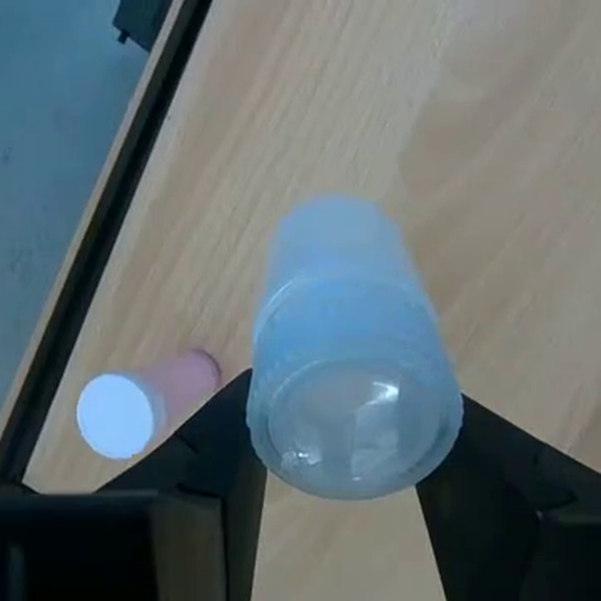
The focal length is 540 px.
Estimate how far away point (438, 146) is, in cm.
19.7
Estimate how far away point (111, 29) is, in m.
1.195
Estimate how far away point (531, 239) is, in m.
0.192
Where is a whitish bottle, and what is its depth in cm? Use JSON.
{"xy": [346, 361], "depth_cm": 7.2}
